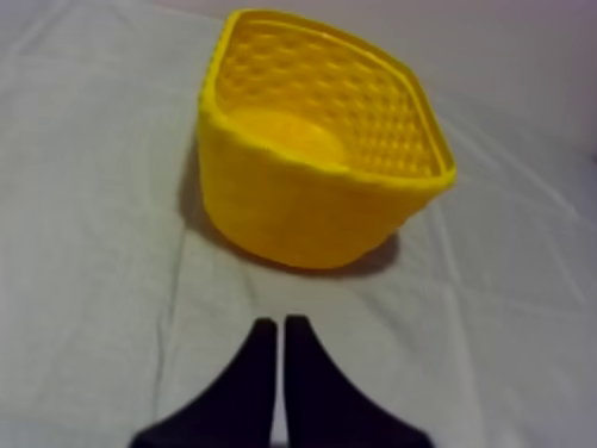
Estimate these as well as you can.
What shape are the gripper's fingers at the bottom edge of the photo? They are dark, roughly triangular shapes that narrow toward their tips.
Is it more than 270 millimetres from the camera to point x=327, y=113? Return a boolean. True
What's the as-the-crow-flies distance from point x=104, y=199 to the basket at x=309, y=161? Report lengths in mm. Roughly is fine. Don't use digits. One hundred sixty-two millimetres
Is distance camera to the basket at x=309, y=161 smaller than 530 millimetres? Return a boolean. True
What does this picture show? A yellow basket sits on a pale, creased cloth surface, with the dark fingers of a gripper pointing toward it from the bottom of the view.
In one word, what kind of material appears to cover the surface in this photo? Cloth
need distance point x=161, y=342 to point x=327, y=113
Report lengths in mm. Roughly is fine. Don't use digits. Two hundred seventy-four millimetres
